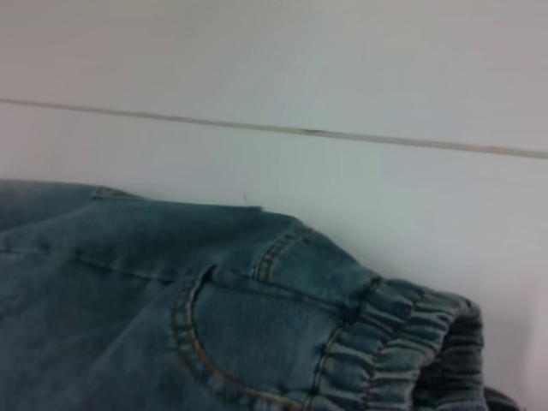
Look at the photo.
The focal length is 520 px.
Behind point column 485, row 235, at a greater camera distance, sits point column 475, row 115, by 4.6 centimetres.
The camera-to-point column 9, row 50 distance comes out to 49.5 centimetres.
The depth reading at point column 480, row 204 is 29.3 centimetres.
